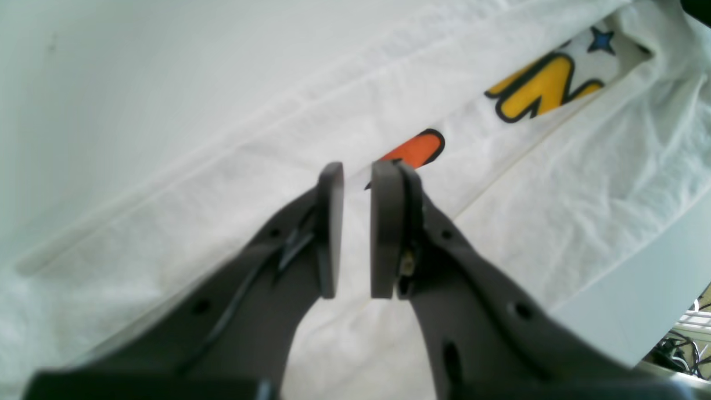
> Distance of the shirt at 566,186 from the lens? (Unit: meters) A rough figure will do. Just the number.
0.21
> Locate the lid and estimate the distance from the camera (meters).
Not in frame.
